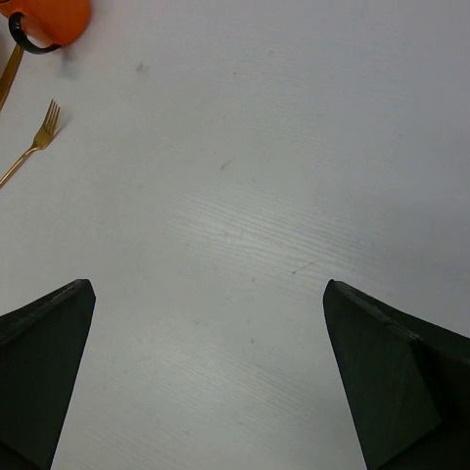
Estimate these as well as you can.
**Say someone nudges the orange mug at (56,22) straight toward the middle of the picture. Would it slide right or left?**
right

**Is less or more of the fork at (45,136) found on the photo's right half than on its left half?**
less

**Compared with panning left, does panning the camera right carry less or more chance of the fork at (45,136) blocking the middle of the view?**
less

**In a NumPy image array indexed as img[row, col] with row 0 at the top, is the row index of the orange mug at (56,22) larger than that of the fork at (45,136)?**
no

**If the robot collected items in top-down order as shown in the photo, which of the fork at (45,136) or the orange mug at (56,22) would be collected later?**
the fork

